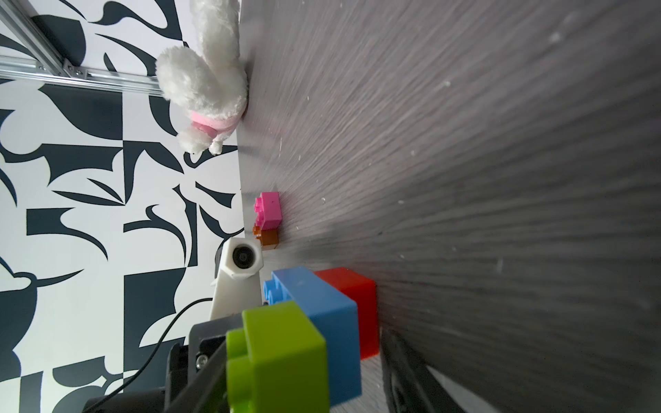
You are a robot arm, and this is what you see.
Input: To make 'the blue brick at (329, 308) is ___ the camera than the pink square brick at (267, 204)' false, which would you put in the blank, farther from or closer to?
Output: farther from
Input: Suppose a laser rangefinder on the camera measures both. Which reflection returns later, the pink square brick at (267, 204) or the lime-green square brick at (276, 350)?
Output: the pink square brick
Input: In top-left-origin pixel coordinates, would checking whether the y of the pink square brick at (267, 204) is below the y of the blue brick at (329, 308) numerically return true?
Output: yes
